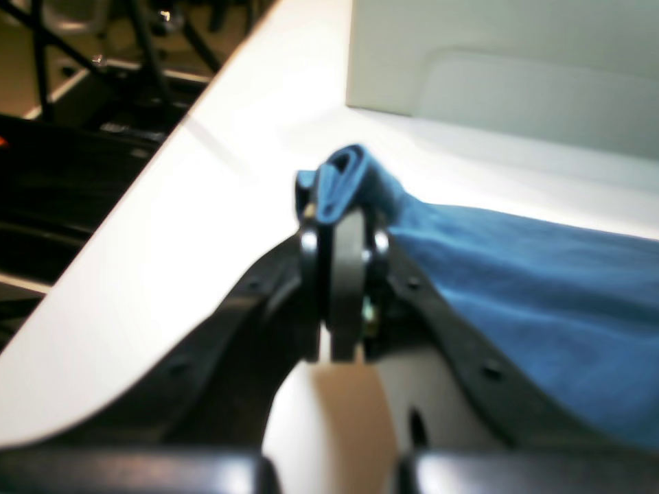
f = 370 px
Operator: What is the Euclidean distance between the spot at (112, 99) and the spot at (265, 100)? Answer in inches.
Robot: 35.8
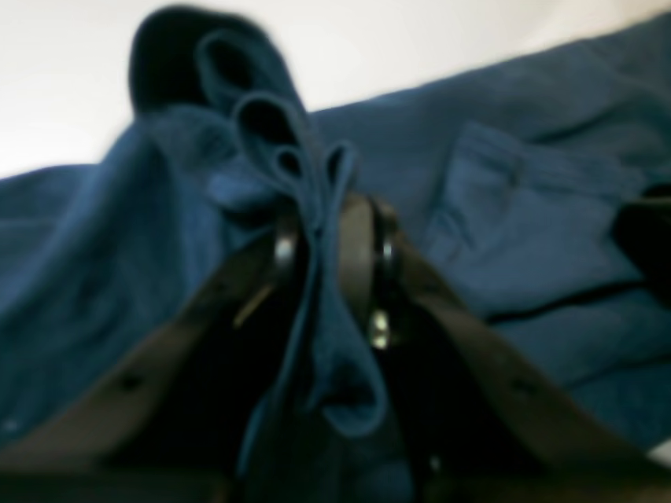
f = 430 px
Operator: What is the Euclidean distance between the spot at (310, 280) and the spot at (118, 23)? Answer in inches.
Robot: 5.8
